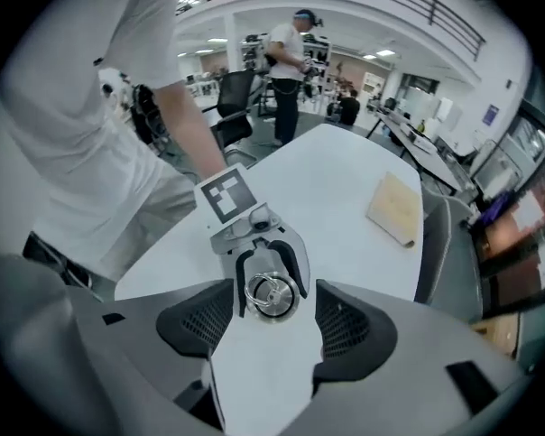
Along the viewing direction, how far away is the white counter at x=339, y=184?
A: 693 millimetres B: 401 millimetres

B

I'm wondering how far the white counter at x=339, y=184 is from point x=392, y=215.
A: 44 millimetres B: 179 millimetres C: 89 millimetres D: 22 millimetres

B

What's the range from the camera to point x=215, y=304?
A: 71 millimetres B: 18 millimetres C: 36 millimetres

A

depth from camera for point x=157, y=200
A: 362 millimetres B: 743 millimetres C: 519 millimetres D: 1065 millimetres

A

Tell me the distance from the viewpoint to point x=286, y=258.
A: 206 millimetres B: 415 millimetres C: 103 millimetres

A

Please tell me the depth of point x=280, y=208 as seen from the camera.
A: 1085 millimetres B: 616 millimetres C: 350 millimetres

C

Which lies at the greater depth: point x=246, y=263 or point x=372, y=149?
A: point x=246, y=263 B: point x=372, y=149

B

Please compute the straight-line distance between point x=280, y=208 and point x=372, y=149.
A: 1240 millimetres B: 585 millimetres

B

